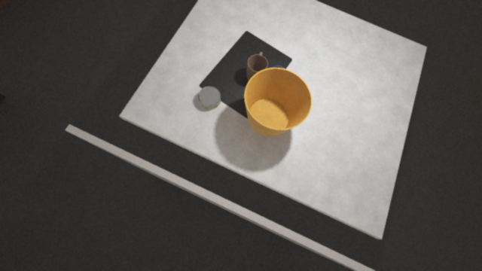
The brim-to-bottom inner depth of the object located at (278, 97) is 6.5 inches.
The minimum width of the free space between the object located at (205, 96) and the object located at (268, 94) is 4.3 inches.
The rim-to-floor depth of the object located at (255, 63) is 3.6 inches.
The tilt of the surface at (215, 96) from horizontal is 1 degree.
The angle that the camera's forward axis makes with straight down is 18 degrees.
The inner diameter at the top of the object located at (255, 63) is 2.8 inches.
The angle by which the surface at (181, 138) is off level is 0 degrees.
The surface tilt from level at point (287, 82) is 80 degrees.
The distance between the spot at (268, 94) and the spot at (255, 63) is 5.4 inches.
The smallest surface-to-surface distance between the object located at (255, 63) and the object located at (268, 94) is 1.8 inches.
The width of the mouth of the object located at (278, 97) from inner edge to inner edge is 8.4 inches.
